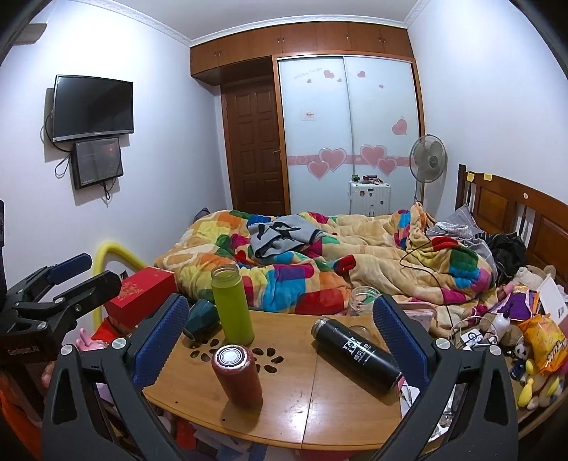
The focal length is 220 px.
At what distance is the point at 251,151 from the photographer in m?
2.886

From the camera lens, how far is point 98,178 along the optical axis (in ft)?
3.336

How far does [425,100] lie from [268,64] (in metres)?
1.813

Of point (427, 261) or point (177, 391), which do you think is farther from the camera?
point (427, 261)

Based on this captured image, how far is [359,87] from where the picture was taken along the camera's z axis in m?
1.794

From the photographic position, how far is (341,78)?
1.796 meters

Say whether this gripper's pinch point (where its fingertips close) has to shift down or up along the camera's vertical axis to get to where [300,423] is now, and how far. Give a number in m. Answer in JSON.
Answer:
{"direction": "down", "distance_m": 0.269}

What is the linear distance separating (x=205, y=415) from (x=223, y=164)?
3.103 metres

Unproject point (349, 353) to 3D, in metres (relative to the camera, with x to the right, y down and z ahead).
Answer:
(0.128, 0.214, 0.340)

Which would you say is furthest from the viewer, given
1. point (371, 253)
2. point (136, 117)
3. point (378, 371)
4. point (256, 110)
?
point (256, 110)

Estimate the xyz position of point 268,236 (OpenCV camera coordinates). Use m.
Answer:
(-0.045, 0.006, 1.023)

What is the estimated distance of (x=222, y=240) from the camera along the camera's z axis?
3.884ft

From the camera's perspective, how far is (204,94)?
2.359 meters

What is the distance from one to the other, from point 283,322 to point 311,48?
2512mm

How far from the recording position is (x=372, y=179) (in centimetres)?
183.5

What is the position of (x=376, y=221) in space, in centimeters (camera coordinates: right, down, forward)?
(56.5, -8.2, 118.0)

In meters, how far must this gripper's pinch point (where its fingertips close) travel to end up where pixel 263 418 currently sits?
0.304

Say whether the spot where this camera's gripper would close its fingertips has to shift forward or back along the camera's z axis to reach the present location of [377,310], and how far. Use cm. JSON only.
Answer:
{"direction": "back", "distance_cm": 2.5}

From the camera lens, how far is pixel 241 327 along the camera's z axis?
1.379ft

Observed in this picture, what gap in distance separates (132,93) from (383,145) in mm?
2394

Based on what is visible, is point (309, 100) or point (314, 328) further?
point (309, 100)

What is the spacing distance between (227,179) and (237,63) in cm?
166.1

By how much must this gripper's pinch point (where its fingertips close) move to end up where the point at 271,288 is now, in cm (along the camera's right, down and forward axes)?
(-2.5, 14.5, 60.8)

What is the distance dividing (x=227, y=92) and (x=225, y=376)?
3.320 m

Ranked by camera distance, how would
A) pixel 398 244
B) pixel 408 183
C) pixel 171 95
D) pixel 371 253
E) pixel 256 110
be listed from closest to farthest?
1. pixel 371 253
2. pixel 398 244
3. pixel 171 95
4. pixel 408 183
5. pixel 256 110

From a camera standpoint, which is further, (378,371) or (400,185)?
(400,185)

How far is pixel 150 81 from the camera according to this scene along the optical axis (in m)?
1.370
